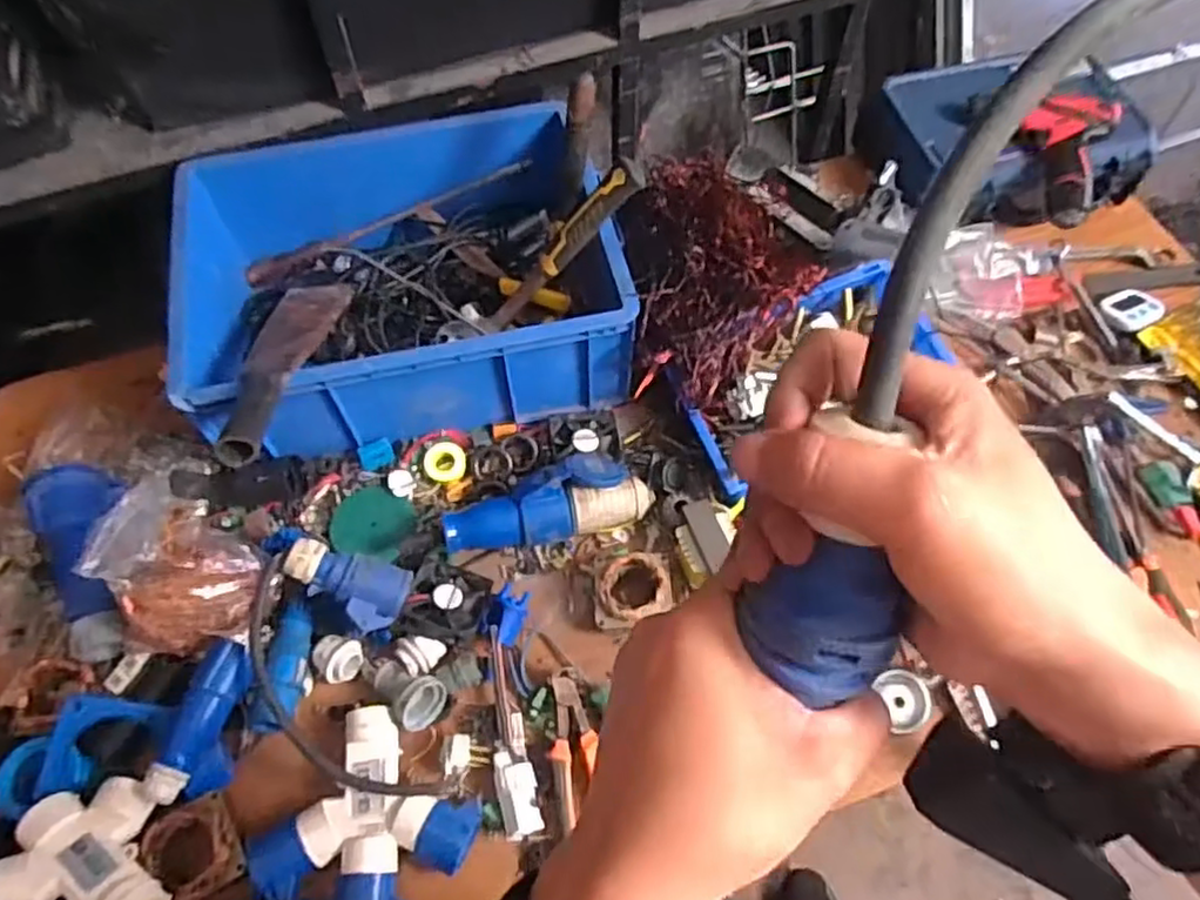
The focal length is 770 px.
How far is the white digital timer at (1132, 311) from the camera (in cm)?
102.0
